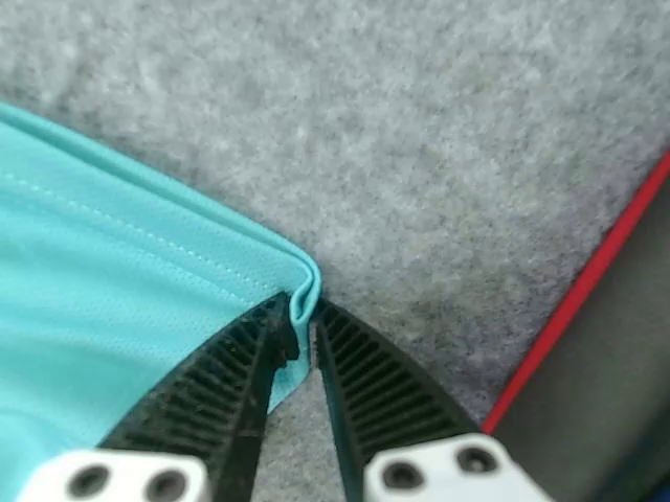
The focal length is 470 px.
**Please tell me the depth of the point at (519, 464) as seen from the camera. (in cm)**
That's 10 cm.

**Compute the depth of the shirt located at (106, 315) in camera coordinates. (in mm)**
I'd estimate 115 mm.

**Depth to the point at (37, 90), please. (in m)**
The camera is 0.10 m from the point at (37, 90).

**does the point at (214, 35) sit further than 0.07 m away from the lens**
Yes.

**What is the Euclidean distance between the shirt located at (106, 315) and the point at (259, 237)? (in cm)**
About 4 cm apart.

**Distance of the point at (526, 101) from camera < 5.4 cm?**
No.

